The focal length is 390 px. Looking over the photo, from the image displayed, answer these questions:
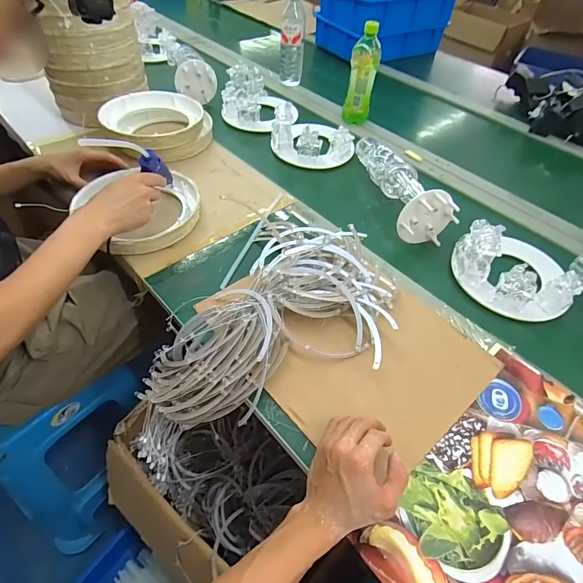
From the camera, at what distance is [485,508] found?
1.377ft

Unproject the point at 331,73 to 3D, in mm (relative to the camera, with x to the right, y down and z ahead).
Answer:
(137, -750, 1325)

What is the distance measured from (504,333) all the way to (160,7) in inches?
75.33

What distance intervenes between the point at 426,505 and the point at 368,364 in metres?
0.174

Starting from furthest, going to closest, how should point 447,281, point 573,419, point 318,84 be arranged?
point 318,84 → point 447,281 → point 573,419

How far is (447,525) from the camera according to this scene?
407mm

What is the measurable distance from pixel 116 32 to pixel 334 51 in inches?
28.02

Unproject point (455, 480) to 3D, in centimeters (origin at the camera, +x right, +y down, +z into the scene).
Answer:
(18.7, 21.5, 44.0)

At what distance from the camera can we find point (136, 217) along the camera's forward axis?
607 millimetres

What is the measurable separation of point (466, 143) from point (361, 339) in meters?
0.955

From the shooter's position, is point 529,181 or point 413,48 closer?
point 529,181

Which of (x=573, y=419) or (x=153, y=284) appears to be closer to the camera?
(x=573, y=419)

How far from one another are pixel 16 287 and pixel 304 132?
1.961ft

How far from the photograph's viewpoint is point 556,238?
2.444 feet

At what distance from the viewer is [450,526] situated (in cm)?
40.6

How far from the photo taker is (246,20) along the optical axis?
1.544m

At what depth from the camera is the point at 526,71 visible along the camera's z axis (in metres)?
1.080

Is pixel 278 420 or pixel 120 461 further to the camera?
pixel 120 461

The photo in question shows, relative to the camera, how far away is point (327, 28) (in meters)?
1.227

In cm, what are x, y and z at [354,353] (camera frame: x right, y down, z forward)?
(8.6, 8.4, 52.3)

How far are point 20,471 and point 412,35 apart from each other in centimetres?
152.4

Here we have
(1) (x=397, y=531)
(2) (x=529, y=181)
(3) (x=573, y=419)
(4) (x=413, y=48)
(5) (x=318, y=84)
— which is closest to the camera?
(1) (x=397, y=531)

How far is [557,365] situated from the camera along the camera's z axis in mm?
633
